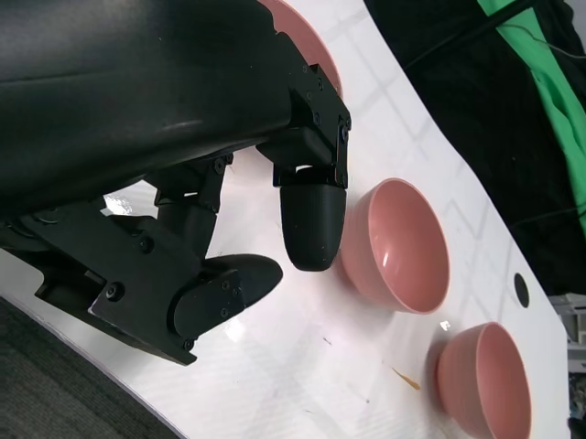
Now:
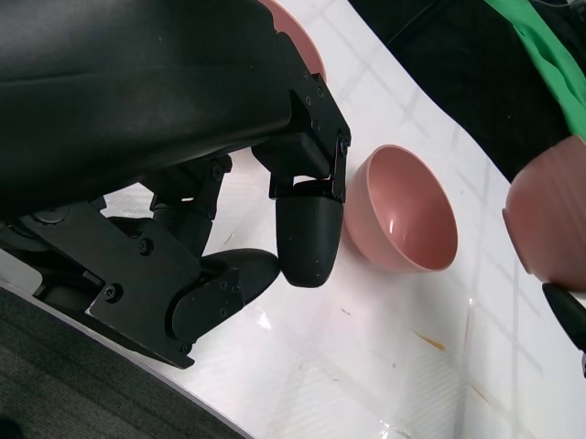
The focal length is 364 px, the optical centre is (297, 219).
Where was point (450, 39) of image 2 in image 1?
[468, 73]
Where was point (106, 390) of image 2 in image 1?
[70, 372]
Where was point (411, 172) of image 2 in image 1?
[413, 206]
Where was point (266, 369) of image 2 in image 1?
[239, 394]
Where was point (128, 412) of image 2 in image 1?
[89, 398]
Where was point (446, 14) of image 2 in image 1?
[467, 48]
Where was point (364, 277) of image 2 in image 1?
[351, 307]
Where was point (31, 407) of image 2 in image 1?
out of view
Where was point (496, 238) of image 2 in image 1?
[485, 279]
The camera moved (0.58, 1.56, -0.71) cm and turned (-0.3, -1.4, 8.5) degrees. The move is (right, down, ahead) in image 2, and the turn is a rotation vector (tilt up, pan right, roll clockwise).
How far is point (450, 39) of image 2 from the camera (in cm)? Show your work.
Same point in image 1: (468, 73)
Lens distortion: small
With the camera's turn undone = (468, 73) rotated by (0.3, 1.4, -8.5) degrees = (455, 44)
Shift in x = 455 − 450 = 5 px, too small to triangulate
Depth by eye ≈ 71.9 cm
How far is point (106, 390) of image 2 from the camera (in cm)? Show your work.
Same point in image 1: (70, 372)
Lens distortion: small
With the camera's turn undone = (70, 372) rotated by (0.3, 1.4, -8.5) degrees = (107, 398)
Shift in y = 398 − 390 = 8 px, too small to triangulate
Depth by eye ≈ 79.1 cm
